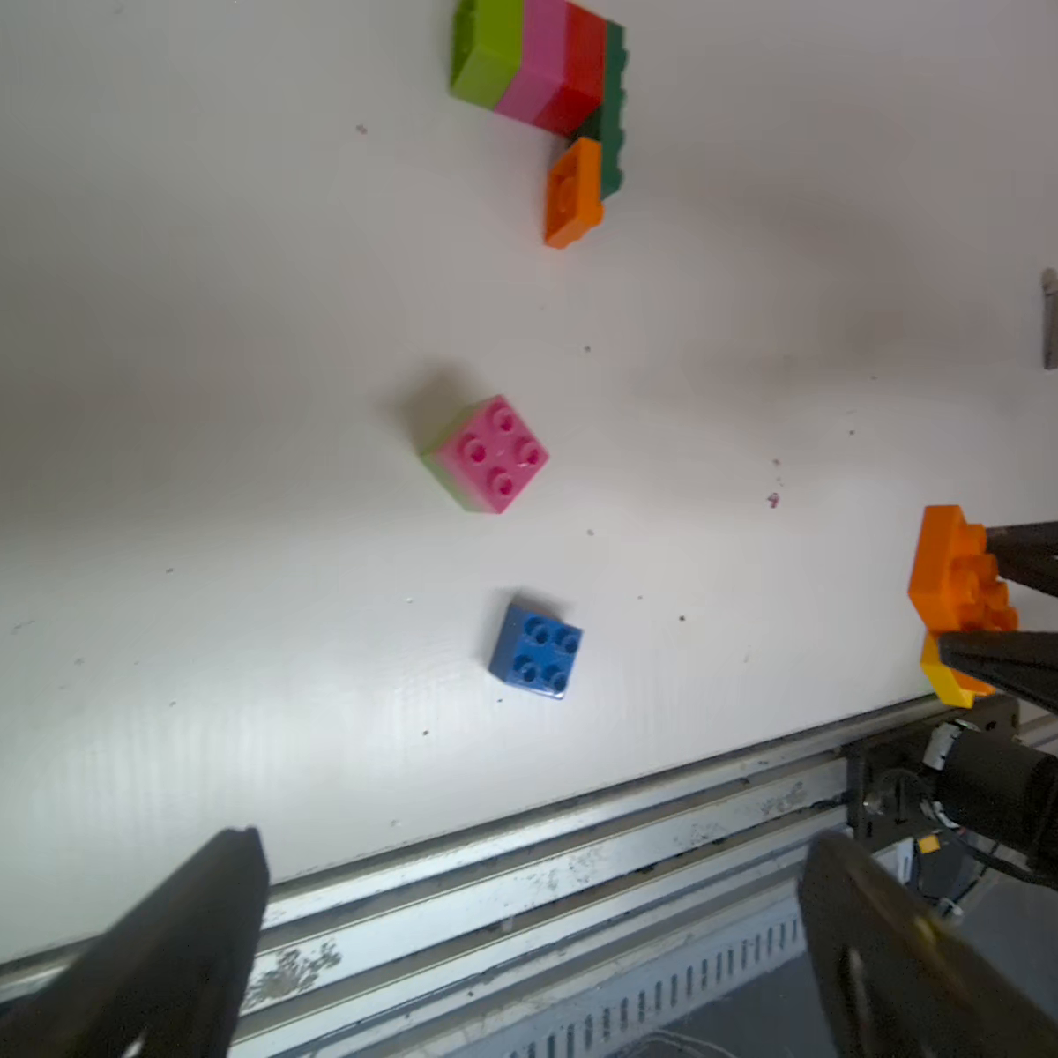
Distance (the blue brick @ 539,644, the small orange brick @ 574,178) (inches) ... 7
